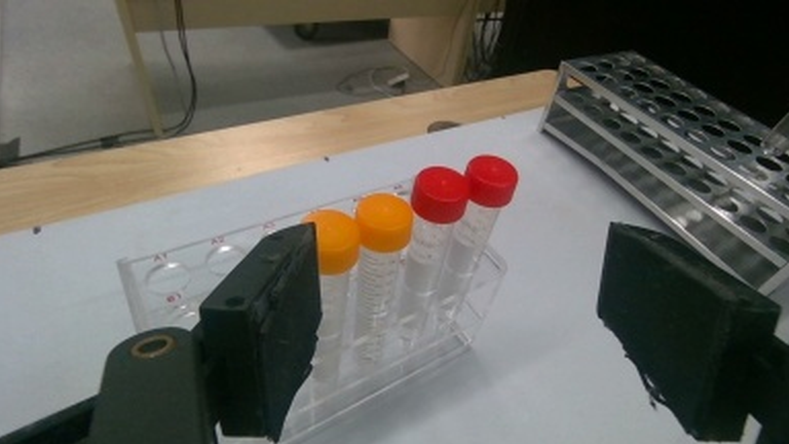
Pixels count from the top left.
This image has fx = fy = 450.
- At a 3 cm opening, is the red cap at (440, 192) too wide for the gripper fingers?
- no
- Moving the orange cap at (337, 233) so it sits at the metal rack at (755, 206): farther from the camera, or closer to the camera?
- farther
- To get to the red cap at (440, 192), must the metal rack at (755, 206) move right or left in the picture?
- left
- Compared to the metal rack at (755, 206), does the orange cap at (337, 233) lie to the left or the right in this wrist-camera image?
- left
